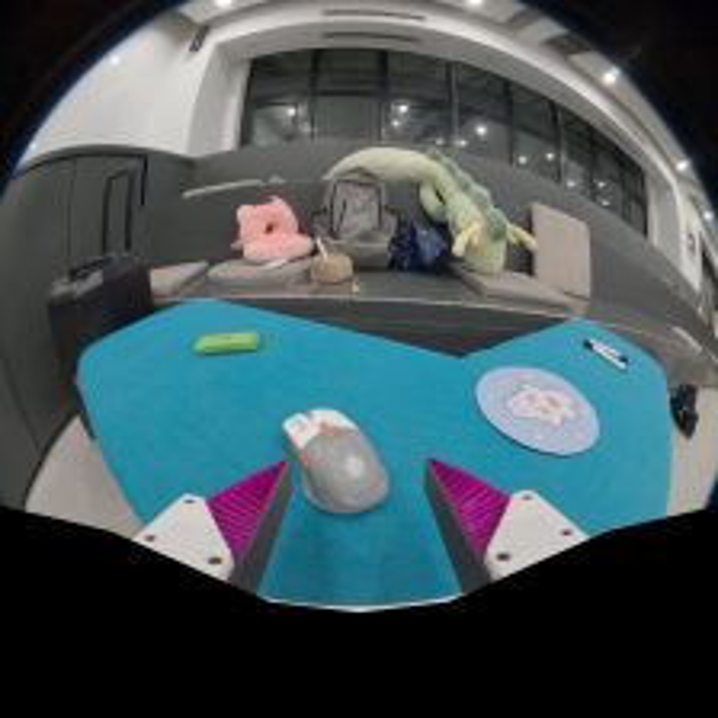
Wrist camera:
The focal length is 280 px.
The camera is separated from the spot at x=225, y=434 by 268 mm.
The real-world distance between the spot at x=440, y=258 and the spot at x=200, y=469 is approximately 1227 mm.
In the comparison between the spot at x=440, y=258 and the spot at x=363, y=315, the closer to the camera is the spot at x=363, y=315.
The camera is separated from the spot at x=200, y=469 by 220 mm.
Measured from the camera, the farther of the spot at x=536, y=354 and the spot at x=508, y=469 is the spot at x=536, y=354.
The spot at x=350, y=274 has a depth from the camera of 929 mm.
Straight-line distance, the spot at x=536, y=354 to the spot at x=225, y=434: 549 mm.
In the real scene, the spot at x=350, y=274 and the spot at x=508, y=469 are separated by 818 mm, point to point.
